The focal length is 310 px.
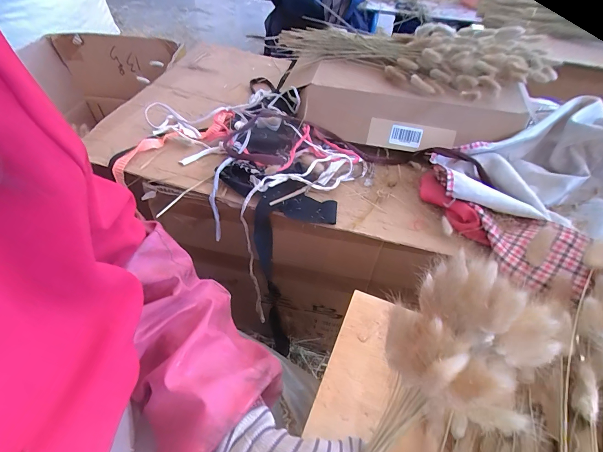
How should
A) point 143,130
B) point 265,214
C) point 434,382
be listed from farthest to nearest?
point 143,130
point 265,214
point 434,382

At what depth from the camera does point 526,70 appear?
0.487m

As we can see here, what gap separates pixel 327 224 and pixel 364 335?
14.9 cm

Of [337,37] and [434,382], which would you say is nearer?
[434,382]

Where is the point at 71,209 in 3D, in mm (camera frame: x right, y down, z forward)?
(-115, -8, 158)

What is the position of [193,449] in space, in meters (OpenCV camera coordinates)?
(-0.071, 0.146, 0.206)

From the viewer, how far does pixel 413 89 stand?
49.4 cm

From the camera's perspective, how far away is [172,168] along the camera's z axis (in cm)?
49.9

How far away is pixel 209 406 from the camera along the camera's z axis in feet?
0.689

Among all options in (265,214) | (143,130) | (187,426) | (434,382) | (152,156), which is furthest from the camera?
(143,130)

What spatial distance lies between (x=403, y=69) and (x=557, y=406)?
47.9cm

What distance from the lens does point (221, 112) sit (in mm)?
585

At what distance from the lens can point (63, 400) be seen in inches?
5.95

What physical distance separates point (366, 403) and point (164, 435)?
0.620 feet

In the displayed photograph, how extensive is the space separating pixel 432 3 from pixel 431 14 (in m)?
0.089

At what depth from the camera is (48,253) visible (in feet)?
0.507

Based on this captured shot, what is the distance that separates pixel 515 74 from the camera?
19.41 inches

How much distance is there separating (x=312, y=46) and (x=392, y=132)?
23.4 centimetres

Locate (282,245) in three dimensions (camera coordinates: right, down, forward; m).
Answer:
(-0.031, 0.033, 0.523)

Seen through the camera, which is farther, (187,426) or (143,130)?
(143,130)

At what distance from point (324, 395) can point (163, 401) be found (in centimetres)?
16.2

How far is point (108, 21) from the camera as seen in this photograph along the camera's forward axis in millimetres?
2205

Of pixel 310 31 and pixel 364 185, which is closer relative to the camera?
pixel 364 185
